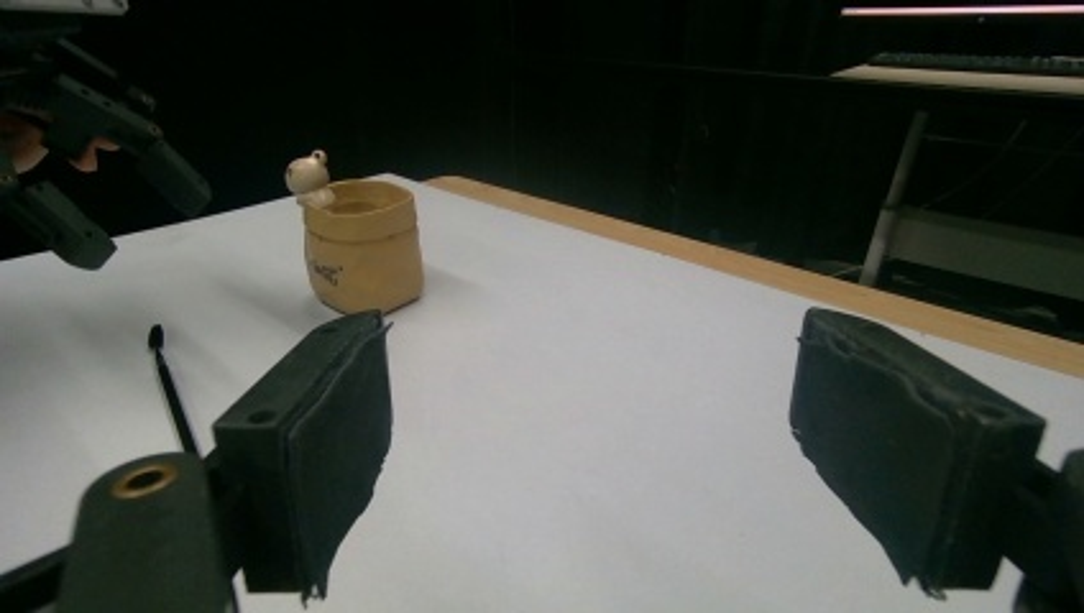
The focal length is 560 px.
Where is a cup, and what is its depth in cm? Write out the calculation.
Pixel: (361, 249)
Edges: (304, 249), (418, 236)
Apparent size = √((418 - 304)² + (249 - 236)²) = 115 px
Real size ≈ 7.8 cm
Depth = focal length × real size / apparent size = 560 × 7.8 / 115 = 38.0 cm
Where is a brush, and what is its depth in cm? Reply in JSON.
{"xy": [170, 376], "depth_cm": 31.7}
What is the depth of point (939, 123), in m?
1.474
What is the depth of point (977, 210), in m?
1.569
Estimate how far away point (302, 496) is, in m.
0.065
